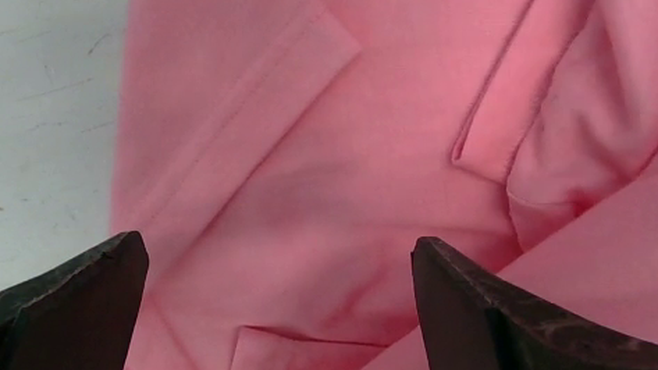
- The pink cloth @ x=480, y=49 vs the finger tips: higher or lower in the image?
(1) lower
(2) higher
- 2
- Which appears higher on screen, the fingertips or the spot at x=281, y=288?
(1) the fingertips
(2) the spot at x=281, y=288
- 1
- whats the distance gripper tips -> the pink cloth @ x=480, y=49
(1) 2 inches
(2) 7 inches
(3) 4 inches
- 3
